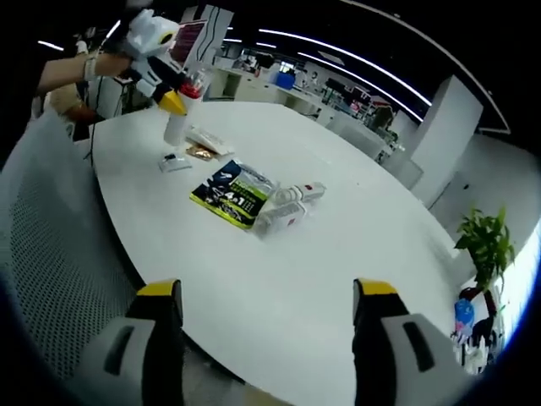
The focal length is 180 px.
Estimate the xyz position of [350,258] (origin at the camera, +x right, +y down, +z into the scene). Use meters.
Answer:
(0.149, 0.100, 0.285)

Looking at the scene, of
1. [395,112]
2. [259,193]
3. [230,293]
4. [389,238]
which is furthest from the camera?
[395,112]

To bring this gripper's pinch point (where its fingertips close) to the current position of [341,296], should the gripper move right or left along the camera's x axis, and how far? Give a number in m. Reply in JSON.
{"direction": "right", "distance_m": 0.097}

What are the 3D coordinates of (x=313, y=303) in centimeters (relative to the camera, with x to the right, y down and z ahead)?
(6.0, 13.4, 20.4)

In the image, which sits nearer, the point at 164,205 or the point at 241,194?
the point at 164,205

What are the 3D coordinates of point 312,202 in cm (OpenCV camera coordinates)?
(9.4, -0.1, 36.8)

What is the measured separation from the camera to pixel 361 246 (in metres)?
0.319

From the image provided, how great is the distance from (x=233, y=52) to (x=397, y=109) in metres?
5.261

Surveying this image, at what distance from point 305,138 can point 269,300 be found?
64.1 cm

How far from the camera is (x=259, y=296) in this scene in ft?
0.627

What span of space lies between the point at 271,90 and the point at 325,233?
2.653m

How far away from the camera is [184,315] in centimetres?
14.4

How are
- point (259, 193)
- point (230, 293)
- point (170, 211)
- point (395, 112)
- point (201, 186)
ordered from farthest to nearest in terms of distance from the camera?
point (395, 112)
point (259, 193)
point (201, 186)
point (170, 211)
point (230, 293)

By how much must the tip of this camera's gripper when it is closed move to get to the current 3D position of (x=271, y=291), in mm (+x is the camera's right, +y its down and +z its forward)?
(-7, 55, 74)

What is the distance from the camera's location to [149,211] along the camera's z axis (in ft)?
0.716

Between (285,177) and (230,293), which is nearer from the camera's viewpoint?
(230,293)

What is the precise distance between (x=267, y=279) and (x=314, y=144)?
59.7cm

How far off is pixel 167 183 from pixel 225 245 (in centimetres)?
15.0

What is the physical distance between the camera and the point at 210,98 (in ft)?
10.153

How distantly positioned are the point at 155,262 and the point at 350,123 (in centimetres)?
134.1

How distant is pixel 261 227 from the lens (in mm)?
264

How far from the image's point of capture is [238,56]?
402.9cm

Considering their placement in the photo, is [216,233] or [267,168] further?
[267,168]

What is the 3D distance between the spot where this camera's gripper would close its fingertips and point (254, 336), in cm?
9.7

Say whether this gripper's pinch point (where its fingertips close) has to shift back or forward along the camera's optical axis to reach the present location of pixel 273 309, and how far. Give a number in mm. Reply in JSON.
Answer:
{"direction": "forward", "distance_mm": 56}

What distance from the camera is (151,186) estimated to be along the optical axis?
0.821 ft

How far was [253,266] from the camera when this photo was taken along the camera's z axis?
219 mm
